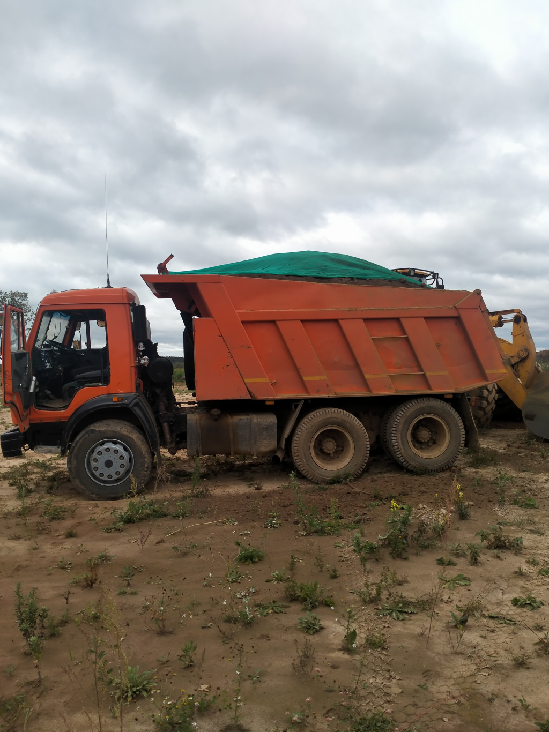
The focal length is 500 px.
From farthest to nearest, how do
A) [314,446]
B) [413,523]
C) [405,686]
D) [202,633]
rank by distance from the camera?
[314,446] → [413,523] → [202,633] → [405,686]

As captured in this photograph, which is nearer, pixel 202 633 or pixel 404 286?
pixel 202 633

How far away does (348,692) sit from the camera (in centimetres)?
271

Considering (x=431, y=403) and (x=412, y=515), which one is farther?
(x=431, y=403)

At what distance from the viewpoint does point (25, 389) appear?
634 cm

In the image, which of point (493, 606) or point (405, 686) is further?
point (493, 606)

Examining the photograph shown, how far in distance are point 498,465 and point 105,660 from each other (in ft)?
21.6

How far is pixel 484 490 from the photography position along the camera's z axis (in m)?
6.45

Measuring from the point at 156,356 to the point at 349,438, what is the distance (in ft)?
10.1

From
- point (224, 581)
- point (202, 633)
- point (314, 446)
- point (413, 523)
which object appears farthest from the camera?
point (314, 446)

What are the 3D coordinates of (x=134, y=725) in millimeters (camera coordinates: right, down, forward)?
(-701, 1797, 2508)

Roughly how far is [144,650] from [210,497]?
3397mm

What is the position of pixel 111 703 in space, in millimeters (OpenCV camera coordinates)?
(-862, 1783, 2650)

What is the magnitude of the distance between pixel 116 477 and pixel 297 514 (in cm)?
249

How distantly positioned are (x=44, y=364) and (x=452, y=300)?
18.7ft

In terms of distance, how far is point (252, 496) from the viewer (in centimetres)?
650

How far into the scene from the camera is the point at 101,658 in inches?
118

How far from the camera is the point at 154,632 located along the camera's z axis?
10.9ft

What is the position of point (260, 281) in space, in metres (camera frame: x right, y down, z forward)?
(-0.19, -1.13, 6.73)

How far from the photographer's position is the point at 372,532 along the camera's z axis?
5094mm

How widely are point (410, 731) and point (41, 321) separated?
5993 millimetres

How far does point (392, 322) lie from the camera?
707 cm

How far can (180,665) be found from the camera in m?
2.96
